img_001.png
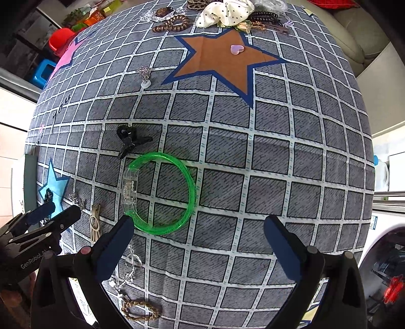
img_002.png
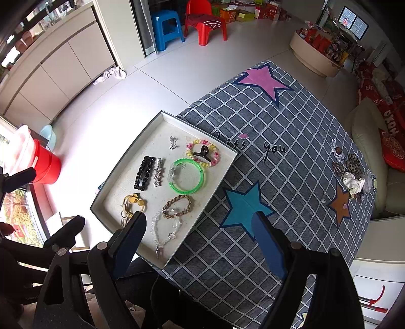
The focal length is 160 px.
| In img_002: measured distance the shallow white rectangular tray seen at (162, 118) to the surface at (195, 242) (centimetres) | 30.5 |
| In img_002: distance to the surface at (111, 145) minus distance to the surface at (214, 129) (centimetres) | 60.3 |
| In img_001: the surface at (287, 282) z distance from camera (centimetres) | 11.9 |
